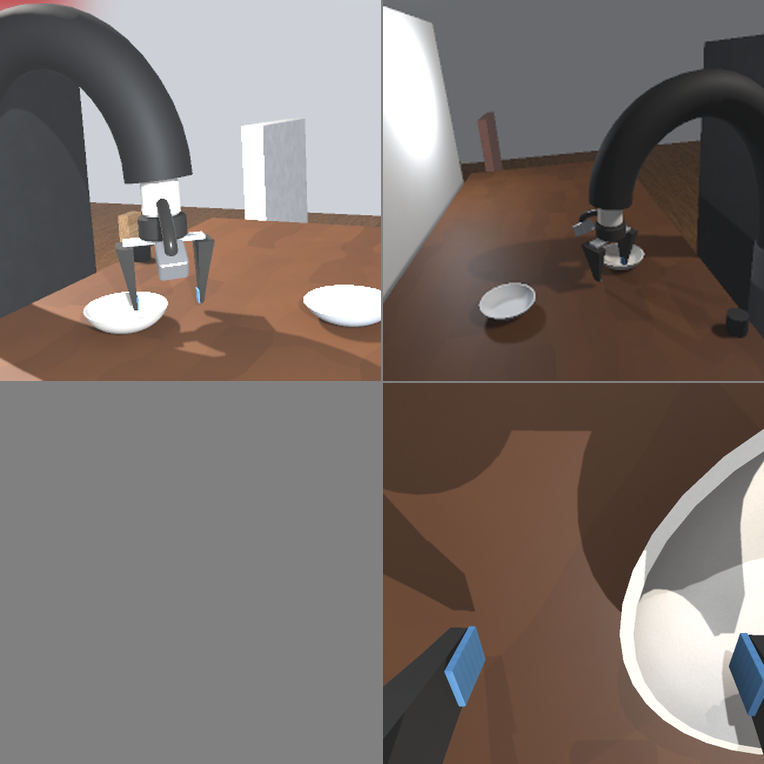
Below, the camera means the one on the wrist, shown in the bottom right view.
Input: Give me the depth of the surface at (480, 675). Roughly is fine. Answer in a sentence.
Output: Along the camera's viewing axis, the surface at (480, 675) is 11 centimetres out.
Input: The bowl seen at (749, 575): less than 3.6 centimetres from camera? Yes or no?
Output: no
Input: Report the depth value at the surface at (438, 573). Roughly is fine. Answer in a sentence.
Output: Seen from the camera, the surface at (438, 573) lies at a depth of 9 centimetres.
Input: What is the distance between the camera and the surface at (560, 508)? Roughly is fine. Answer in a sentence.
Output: The surface at (560, 508) has a depth from the camera of 8 centimetres.
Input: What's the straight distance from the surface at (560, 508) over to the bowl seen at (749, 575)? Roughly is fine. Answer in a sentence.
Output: The distance from the surface at (560, 508) to the bowl seen at (749, 575) is 5 centimetres.
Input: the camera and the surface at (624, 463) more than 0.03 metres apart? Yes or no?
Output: yes
